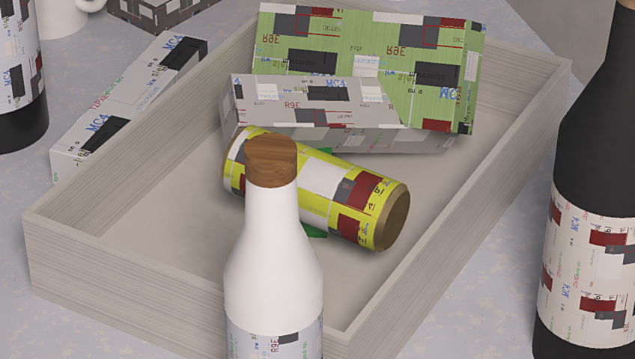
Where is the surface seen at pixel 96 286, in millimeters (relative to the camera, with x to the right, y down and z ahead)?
(-154, 75, 1035)

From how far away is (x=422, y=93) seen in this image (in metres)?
1.148

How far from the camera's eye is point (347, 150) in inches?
46.24

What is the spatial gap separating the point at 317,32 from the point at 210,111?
11.1cm

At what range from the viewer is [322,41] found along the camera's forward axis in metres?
1.198

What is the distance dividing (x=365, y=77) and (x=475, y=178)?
0.147m

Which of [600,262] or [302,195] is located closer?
[600,262]

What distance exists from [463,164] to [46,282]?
1.162 feet

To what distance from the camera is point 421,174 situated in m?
1.193

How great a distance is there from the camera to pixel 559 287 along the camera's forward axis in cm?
96.6

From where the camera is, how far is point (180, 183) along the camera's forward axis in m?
1.183

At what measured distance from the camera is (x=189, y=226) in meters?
1.139

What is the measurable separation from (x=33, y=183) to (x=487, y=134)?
376mm

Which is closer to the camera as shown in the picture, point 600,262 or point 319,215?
point 600,262

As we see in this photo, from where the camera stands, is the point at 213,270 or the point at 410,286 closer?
the point at 410,286

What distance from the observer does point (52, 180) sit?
46.86 inches

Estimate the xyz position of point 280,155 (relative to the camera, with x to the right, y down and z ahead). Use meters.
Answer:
(-0.021, -0.014, 0.827)
